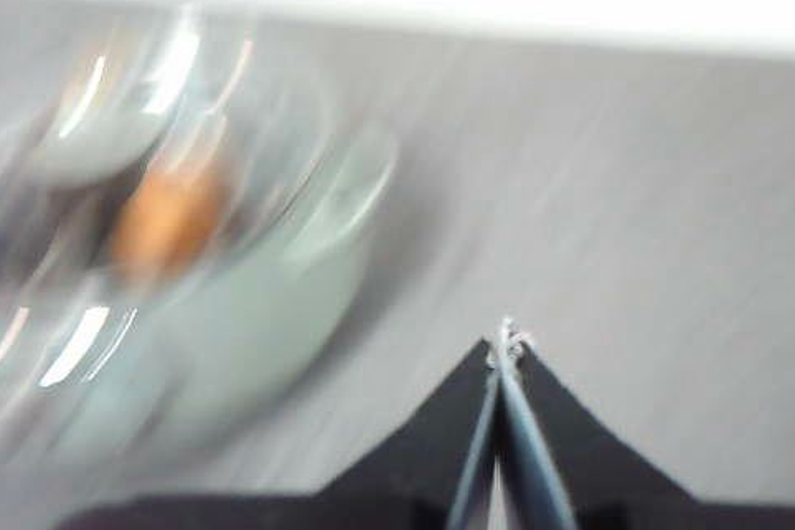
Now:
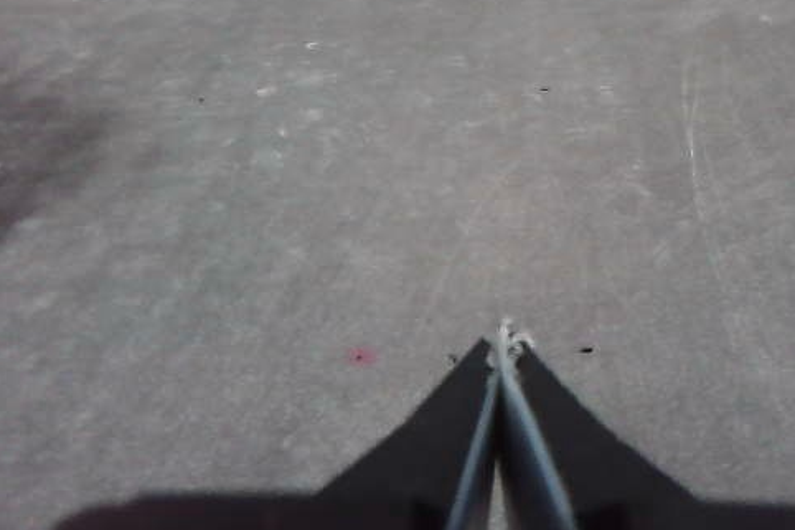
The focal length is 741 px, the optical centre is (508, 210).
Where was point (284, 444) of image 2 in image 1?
out of view
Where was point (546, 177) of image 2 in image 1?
[768, 333]
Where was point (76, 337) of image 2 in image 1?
hidden
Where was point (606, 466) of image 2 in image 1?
on the gripper
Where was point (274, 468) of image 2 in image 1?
out of view
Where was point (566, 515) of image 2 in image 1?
on the gripper
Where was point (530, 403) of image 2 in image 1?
on the gripper
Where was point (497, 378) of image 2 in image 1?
on the gripper
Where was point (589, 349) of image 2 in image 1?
hidden
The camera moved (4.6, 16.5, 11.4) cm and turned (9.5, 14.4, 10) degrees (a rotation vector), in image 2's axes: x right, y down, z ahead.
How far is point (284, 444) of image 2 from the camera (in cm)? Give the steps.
In image 1: out of view, so can't triangulate
Depth by eye ≈ 25.8 cm
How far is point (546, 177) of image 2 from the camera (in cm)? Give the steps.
In image 1: (768, 333)
Lens distortion: small
Without the rotation = (768, 333) rotated by (-9.5, -14.4, -10) degrees = (605, 422)
Disparity in y = 422 - 177 = 245 px
Pixels from centre = 422 - 210 = 212 px
Depth = (focal length · move down - pixels from centre · move ahead) / disparity = (741 · 16.5 - 212 · 11.4) / 245 = (12226.5 - 2416.8) / 245 = 9809.7 / 245 = 40.0 cm
